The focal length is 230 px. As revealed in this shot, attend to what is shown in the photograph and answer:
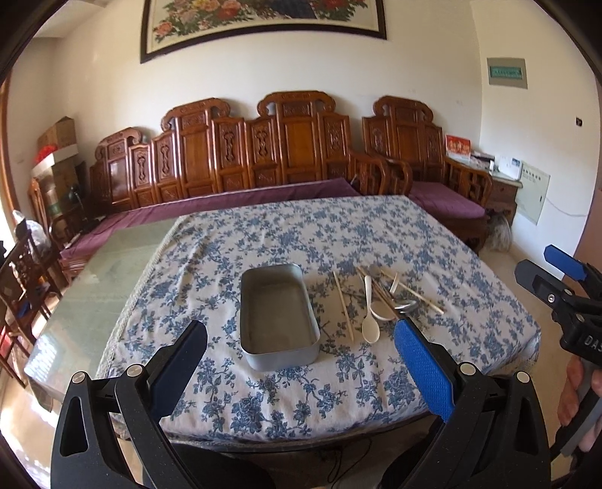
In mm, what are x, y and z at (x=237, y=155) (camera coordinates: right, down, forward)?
(-419, -667, 1397)

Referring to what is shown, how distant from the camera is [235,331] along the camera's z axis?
1.330 ft

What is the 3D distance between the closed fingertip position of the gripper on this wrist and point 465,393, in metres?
0.097

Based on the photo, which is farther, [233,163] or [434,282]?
[233,163]

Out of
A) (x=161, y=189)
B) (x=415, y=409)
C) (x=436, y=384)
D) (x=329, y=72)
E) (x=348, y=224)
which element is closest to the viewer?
(x=436, y=384)

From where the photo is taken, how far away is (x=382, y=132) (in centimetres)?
141.5

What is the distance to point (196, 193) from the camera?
1.451 metres

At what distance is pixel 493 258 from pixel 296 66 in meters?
1.991

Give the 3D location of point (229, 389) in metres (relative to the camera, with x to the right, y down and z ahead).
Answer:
(-0.111, 0.208, 0.307)

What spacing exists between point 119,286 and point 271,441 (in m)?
0.577

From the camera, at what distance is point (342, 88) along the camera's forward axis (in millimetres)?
1286

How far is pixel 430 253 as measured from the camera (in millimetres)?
581

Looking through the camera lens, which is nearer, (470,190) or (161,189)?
(470,190)

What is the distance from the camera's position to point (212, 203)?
128.8 cm

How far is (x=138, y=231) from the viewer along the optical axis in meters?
0.799

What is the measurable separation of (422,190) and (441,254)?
2.942 ft

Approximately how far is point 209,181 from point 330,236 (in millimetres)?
1131

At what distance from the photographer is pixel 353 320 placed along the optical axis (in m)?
0.417

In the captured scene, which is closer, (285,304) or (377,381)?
(377,381)

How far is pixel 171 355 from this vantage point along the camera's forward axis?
80 millimetres

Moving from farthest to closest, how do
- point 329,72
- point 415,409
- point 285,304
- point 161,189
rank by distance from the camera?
point 161,189 → point 329,72 → point 285,304 → point 415,409

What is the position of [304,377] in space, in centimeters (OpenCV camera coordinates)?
(0.7, 18.9, 32.7)

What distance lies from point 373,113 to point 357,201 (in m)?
0.990

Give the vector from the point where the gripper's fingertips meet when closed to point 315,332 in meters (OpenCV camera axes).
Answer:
(0.026, 0.095, 0.245)

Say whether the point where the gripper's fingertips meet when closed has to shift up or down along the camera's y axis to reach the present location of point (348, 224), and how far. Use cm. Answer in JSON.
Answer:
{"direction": "up", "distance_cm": 13.7}

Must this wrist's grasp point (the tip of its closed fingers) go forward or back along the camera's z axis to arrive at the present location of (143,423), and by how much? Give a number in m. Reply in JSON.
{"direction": "back", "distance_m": 0.088}

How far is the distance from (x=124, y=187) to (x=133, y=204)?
171 mm
